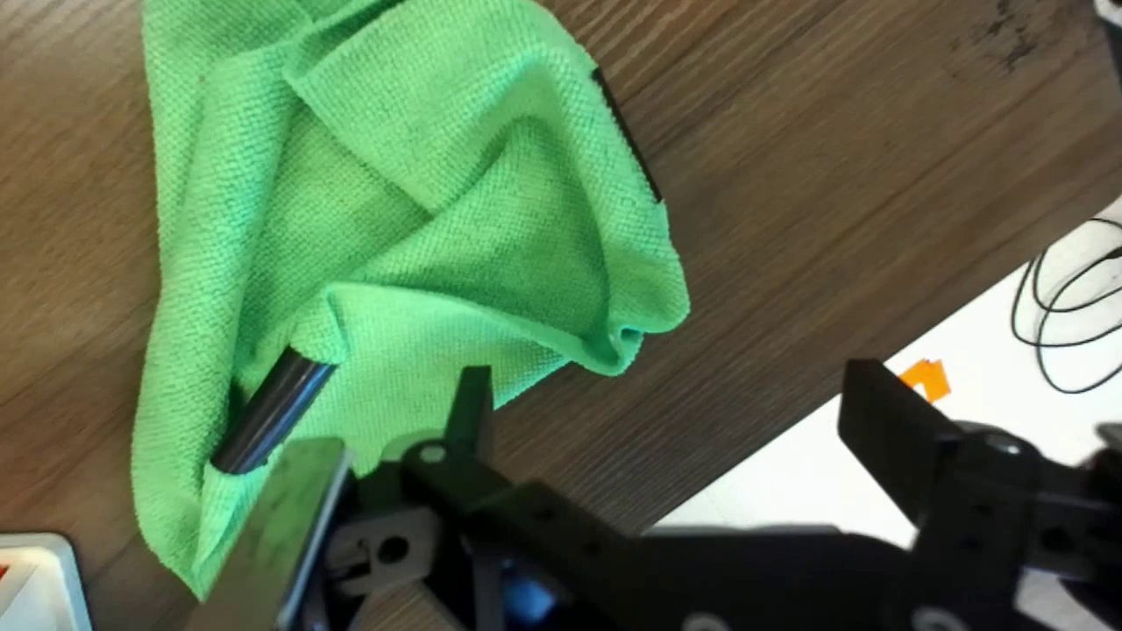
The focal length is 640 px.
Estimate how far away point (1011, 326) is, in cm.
103.3
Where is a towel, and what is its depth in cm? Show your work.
Pixel: (410, 209)
Opposite edges: (159, 298), (686, 298)
Size in the image = 686 - 159 = 527 px
Physical size ~ 17.3 cm
Distance = focal length * physical size / size in the image = 640 * 17.3 / 527 = 21.0 cm
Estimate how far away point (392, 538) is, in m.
0.112
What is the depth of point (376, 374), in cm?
23.9
